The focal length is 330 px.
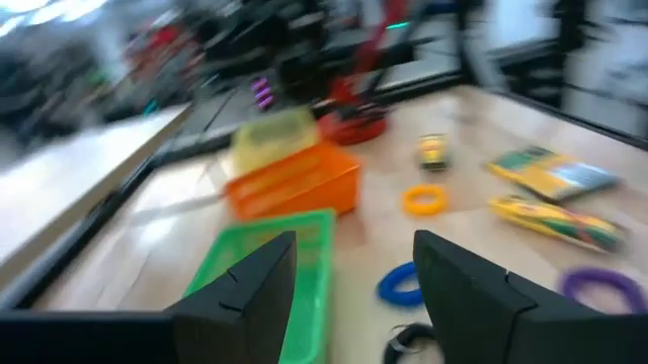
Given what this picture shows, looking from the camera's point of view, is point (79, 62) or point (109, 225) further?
point (79, 62)

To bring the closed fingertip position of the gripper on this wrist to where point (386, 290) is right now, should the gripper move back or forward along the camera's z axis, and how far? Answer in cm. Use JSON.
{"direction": "forward", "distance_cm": 15.9}

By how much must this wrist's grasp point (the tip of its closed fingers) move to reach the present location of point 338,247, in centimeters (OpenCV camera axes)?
(0.2, 4.6, 23.4)

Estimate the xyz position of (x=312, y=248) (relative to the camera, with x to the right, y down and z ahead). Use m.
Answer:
(-0.014, 0.060, 0.311)

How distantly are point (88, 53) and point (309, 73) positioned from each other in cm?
359.4

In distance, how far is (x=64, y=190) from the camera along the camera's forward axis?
10.22 inches

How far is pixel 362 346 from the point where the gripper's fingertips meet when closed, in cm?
16.4

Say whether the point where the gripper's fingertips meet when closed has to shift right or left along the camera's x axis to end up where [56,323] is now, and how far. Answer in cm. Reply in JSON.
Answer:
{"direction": "left", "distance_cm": 3.9}

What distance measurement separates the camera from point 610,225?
0.825 ft

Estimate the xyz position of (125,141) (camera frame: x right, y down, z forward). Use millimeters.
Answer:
(-225, -49, 363)

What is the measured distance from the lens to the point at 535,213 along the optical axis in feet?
0.921

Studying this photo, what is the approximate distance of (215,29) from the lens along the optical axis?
45.0 centimetres

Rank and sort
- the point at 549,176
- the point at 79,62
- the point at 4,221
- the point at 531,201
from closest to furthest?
1. the point at 4,221
2. the point at 531,201
3. the point at 549,176
4. the point at 79,62

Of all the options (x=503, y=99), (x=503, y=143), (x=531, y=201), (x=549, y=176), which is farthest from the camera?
(x=503, y=99)

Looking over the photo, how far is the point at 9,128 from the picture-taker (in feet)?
8.895

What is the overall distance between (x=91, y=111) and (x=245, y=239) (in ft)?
12.493

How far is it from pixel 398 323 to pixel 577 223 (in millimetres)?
162

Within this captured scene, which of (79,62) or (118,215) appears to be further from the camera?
(79,62)

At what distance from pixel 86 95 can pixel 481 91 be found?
12.398ft

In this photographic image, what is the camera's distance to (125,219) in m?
0.536

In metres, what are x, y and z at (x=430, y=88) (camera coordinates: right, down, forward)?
(0.227, -0.212, 0.716)

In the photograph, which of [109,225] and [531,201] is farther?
[109,225]

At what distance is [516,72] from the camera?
27.83 inches

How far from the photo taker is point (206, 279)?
274 millimetres

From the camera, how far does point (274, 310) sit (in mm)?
78

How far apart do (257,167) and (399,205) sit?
0.678 feet

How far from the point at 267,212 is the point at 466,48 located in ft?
1.871
